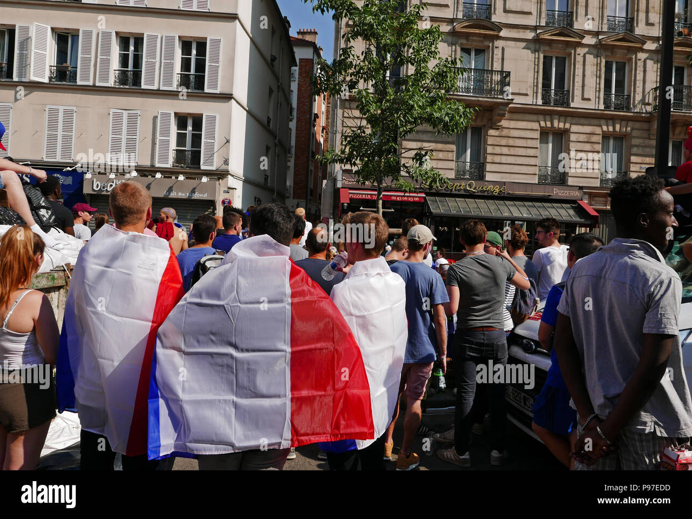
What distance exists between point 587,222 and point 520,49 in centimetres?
806

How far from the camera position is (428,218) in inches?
829

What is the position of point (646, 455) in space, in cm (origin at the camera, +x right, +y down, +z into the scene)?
(131, 86, 218)

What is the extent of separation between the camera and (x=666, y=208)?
2253mm

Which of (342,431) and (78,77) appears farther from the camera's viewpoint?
(78,77)

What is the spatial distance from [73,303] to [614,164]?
2484 centimetres

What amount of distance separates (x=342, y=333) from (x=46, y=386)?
184 centimetres

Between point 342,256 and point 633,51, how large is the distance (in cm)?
2404

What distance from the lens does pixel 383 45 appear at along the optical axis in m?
13.8

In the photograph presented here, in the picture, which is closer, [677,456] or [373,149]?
[677,456]

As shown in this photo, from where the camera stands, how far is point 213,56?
67.2 ft

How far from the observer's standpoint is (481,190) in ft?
70.8

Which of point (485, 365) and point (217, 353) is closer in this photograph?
point (217, 353)

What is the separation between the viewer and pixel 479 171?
22.1 metres

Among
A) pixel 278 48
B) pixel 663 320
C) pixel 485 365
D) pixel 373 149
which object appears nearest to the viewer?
pixel 663 320

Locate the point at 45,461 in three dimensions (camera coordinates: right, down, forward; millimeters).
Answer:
(-2441, 1645, 4057)

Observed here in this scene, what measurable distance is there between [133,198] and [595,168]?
2345 centimetres

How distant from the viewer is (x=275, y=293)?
249cm

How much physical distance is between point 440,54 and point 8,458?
21936mm

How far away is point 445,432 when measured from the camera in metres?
5.29

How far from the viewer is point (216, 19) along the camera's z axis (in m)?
20.6

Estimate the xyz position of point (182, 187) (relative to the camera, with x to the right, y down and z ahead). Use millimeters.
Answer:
(-6655, -2920, 20262)

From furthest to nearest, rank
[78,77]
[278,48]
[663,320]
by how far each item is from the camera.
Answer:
[278,48]
[78,77]
[663,320]
